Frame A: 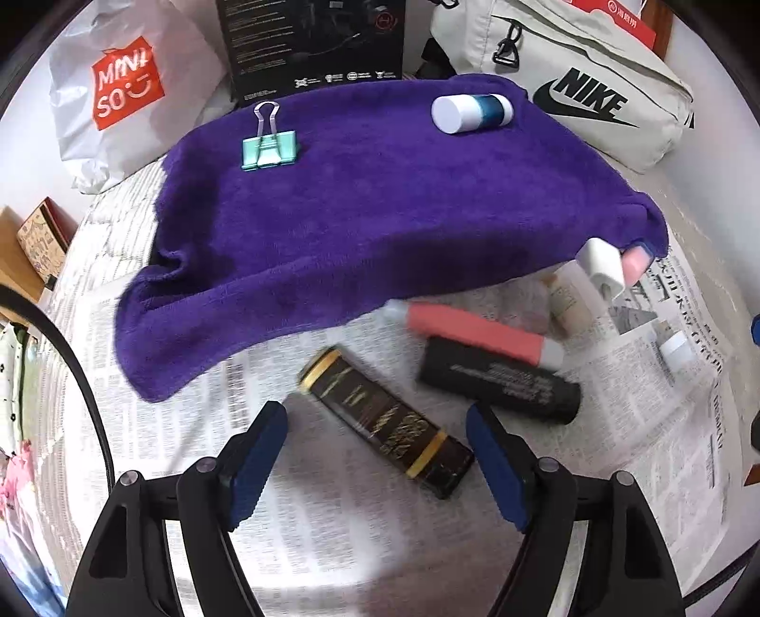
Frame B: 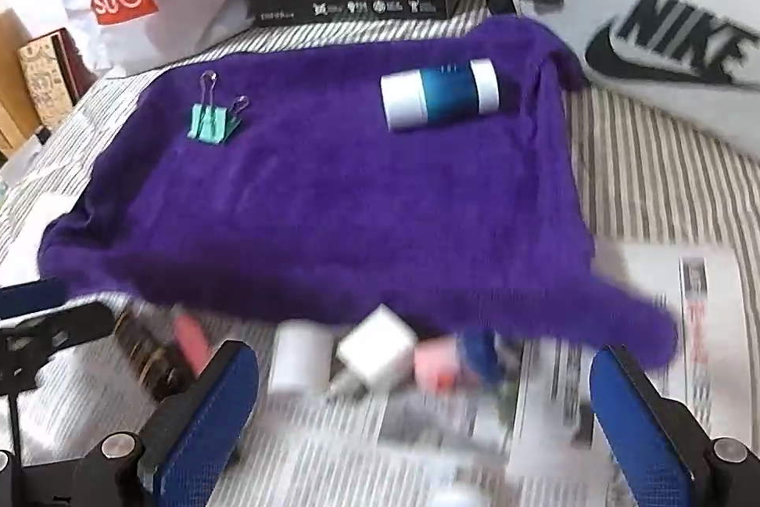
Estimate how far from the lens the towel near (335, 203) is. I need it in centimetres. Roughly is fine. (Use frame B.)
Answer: 29 centimeters from the camera.
